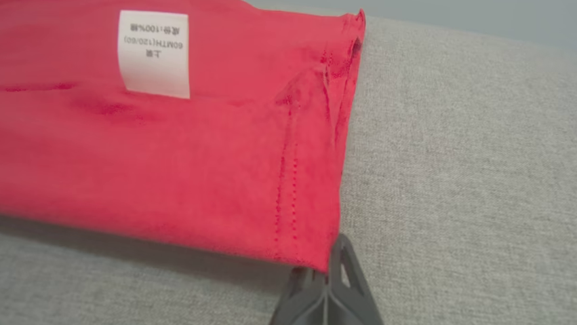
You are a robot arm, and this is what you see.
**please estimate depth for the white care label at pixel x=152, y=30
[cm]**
12.2

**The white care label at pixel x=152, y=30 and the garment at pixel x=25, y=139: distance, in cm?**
6.1

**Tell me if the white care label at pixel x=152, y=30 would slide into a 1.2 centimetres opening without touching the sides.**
nope

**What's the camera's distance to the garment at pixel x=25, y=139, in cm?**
11.9

